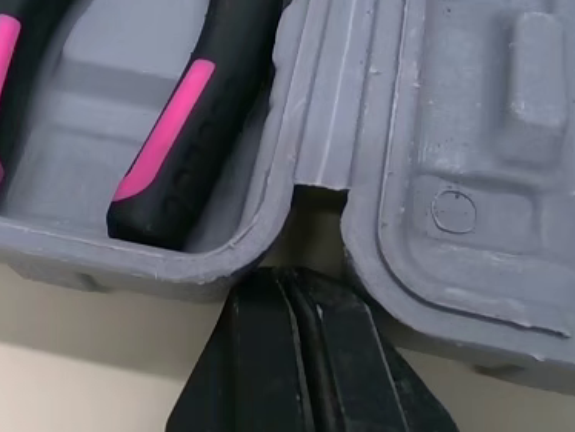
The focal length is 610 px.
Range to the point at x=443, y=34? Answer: 12.0 cm.
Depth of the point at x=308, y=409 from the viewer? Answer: 6.3 cm.
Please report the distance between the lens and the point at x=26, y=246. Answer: 7.8 cm.
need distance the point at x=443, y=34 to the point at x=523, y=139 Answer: 2.5 cm.
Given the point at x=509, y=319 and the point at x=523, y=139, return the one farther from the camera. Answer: The point at x=523, y=139.
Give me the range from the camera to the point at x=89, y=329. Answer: 9.6 cm.
